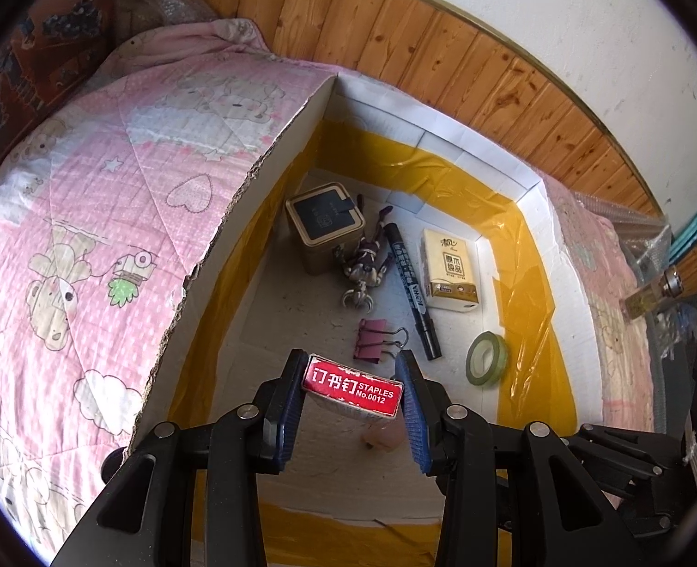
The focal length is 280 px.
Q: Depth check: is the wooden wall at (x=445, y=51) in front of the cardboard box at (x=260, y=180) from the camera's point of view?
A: Nope.
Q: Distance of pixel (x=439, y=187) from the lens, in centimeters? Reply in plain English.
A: I'd say 27.1 centimetres.
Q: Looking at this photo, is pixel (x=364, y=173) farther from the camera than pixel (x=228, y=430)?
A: Yep.
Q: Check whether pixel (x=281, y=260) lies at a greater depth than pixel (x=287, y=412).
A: Yep.
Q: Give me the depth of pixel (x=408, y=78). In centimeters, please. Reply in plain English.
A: Around 46.3 centimetres.
